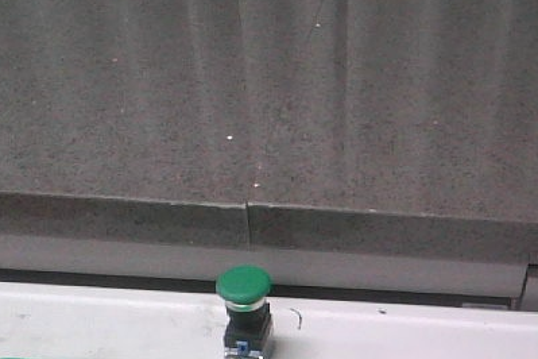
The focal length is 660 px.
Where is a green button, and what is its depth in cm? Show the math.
Pixel: (242, 285)
Edges: (216, 284), (270, 284)
Span in the image = 270 - 216 = 54 px
Physical span ≈ 3.7 cm
Distance = focal length × physical span / span in the image = 660 × 3.7 / 54 = 45.2 cm
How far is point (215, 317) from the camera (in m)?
0.549
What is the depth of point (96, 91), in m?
0.663
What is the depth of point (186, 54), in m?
0.748
